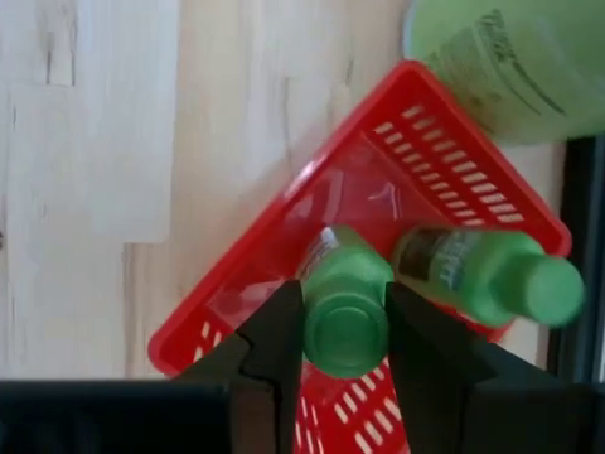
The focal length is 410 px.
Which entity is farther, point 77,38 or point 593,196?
point 593,196

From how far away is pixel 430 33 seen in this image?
0.611 ft

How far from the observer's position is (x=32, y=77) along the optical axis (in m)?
0.181

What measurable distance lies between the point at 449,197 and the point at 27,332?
21.2 centimetres

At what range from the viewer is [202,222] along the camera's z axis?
0.657ft

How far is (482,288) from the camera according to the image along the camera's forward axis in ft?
0.463

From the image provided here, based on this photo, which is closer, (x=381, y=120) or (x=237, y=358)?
(x=237, y=358)

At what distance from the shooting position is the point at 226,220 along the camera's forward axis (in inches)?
7.98

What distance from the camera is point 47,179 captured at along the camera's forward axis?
184 mm

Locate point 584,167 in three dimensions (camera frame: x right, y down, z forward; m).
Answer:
(0.163, -0.034, 0.233)

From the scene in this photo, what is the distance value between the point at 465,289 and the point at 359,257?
61 millimetres

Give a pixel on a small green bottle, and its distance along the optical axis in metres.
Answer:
[345,331], 0.093 metres

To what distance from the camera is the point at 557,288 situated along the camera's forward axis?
126 millimetres

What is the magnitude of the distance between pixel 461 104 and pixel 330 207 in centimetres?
7.9

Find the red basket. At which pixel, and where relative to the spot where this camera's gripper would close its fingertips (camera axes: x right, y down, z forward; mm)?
(431,165), offset (52, -49, 92)

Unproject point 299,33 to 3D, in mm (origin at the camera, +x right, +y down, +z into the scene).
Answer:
(-2, -98, 206)

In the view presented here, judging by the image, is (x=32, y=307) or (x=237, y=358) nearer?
(x=237, y=358)

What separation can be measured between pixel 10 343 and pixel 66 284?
0.115 ft

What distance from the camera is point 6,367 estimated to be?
0.603 ft
